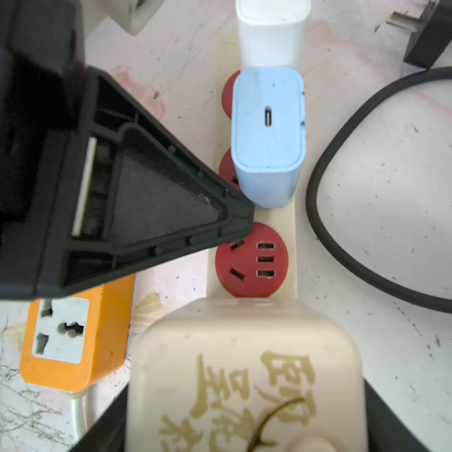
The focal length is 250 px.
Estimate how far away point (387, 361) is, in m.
0.15
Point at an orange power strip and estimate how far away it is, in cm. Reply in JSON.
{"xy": [81, 344], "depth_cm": 14.7}
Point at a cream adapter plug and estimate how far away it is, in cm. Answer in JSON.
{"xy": [245, 364], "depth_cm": 5.8}
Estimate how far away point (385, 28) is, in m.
0.18
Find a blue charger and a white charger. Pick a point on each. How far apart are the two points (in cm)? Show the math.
Blue charger: at (267, 129), depth ≈ 9.9 cm
White charger: at (270, 35), depth ≈ 10.2 cm
Offset in the image plane ≈ 3.7 cm
Depth offset = 10.2 - 9.9 = 0.3 cm
Straight-line distance = sqrt(offset in the image plane^2 + depth offset^2) = sqrt(3.7^2 + 0.3^2) = 3.7 cm
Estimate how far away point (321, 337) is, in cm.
6.1
